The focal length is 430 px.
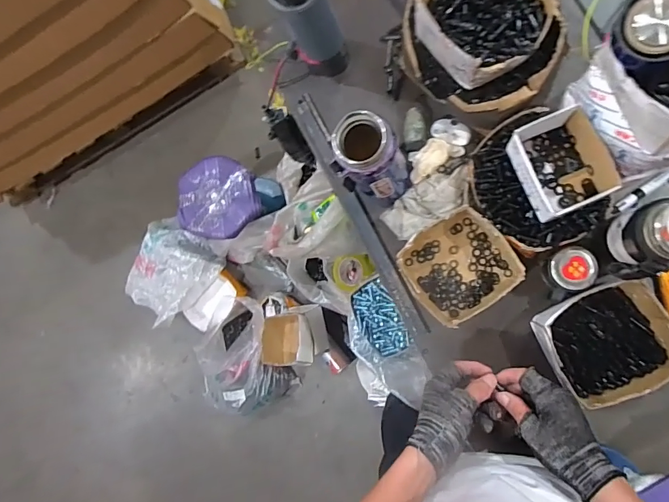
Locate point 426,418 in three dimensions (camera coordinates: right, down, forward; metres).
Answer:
(0.108, 0.194, 0.486)

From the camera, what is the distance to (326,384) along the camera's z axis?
1.345 metres

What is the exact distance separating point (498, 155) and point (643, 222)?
0.668 ft

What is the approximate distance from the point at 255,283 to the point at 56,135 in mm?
813

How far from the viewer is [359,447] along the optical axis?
133.8 centimetres

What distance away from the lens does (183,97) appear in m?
1.514

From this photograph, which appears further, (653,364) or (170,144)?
(170,144)

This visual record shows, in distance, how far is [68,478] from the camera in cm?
155.9

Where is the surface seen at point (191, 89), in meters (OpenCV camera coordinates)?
(-0.475, -0.546, 1.499)

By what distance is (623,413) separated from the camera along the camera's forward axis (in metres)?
1.148

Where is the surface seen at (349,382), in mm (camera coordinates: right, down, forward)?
(51, 411, 1342)

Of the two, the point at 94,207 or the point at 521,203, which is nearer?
the point at 521,203

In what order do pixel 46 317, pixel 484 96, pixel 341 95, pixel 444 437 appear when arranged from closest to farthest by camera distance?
pixel 444 437
pixel 484 96
pixel 341 95
pixel 46 317

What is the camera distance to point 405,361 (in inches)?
39.29

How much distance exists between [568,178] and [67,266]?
168.2cm

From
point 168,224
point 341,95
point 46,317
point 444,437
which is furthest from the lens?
point 46,317

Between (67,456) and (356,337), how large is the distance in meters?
1.196

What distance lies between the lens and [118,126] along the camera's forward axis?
1533 mm

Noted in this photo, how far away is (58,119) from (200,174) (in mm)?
603

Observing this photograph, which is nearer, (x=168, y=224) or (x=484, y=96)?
(x=484, y=96)

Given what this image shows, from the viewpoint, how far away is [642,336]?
555 millimetres

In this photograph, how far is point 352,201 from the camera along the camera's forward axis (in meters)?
0.691

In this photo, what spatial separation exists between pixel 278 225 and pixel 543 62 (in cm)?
63.8
